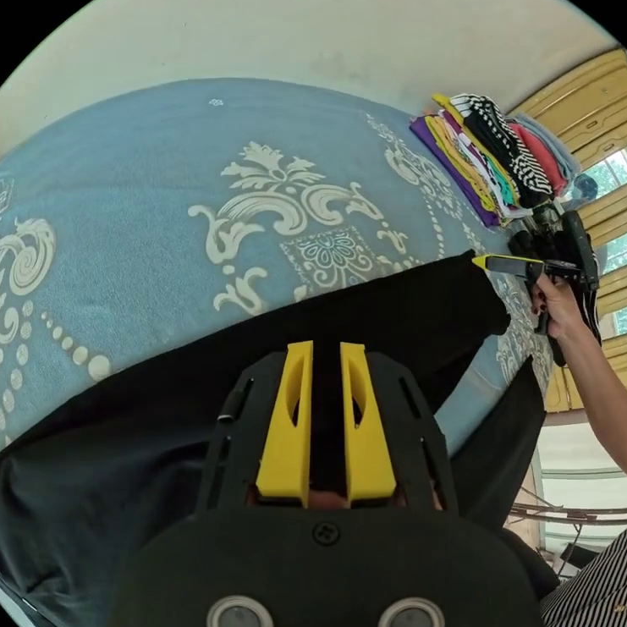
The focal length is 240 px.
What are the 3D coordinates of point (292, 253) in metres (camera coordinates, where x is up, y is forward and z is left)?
(0.053, 0.210, 0.019)

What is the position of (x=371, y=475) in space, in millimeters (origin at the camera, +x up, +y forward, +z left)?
(-46, 57, -17)

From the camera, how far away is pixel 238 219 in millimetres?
200

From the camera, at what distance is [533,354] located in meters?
0.367

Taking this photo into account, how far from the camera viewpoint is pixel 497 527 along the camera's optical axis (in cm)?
18.0

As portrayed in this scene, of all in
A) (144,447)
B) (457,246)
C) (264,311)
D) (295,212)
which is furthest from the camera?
(457,246)

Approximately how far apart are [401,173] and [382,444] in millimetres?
428

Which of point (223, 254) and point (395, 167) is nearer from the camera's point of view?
point (223, 254)

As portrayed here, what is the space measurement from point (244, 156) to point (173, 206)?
105mm

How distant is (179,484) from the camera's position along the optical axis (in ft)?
0.384

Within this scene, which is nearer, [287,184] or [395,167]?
[287,184]

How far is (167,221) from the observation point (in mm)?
174

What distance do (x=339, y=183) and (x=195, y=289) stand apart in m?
0.215

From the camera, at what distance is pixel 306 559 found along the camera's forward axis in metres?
0.033

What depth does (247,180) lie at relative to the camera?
220 millimetres

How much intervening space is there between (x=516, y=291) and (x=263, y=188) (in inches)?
21.15

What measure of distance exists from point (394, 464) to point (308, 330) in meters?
0.140

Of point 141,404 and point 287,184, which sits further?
point 287,184

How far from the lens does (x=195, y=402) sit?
0.142m

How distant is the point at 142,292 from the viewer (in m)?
0.149

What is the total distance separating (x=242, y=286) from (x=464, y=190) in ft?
1.907

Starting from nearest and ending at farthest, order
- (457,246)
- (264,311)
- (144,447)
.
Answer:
(144,447)
(264,311)
(457,246)

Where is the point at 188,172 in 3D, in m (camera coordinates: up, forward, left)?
(0.142, 0.197, 0.122)
